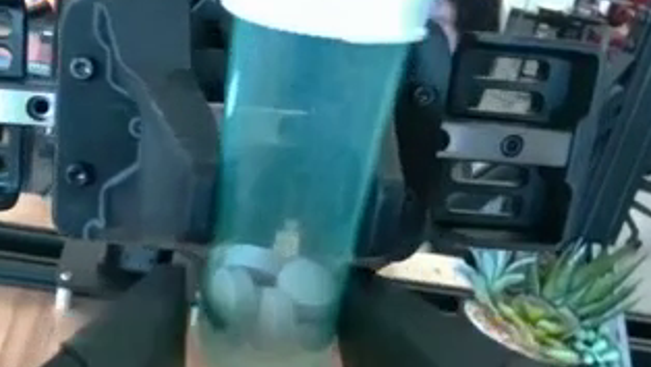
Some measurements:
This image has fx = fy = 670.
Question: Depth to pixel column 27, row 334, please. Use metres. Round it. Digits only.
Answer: 0.45

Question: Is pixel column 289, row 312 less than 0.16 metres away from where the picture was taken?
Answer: yes

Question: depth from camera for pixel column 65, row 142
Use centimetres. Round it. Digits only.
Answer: 15

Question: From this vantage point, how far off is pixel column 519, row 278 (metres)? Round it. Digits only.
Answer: 0.54

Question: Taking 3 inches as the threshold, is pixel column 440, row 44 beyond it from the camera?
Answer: yes

